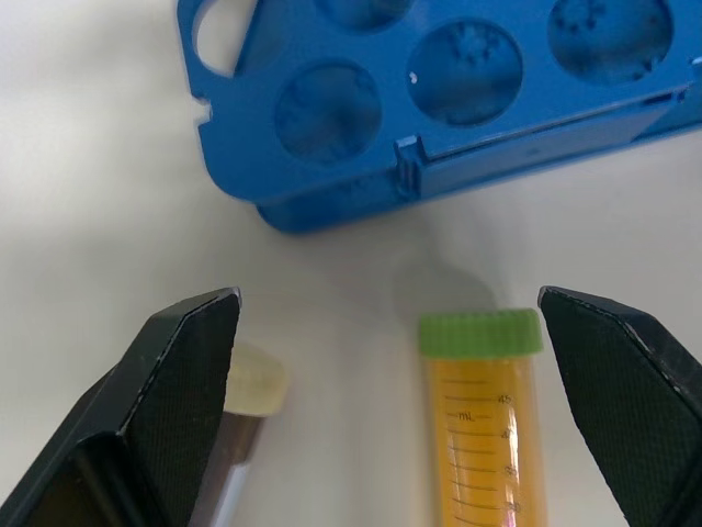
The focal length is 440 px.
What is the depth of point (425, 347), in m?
0.12
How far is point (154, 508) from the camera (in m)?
0.06
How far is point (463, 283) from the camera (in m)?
0.14
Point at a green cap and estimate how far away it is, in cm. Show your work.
Location: (502, 334)
Opposite edges: (421, 339), (540, 332)
Apparent size = √((540 − 421)² + (339 − 332)²) = 119 px
True size ≈ 3.1 cm
Distance from the camera = focal length × true size ÷ apparent size = 440 × 3.1 ÷ 119 = 11.5 cm
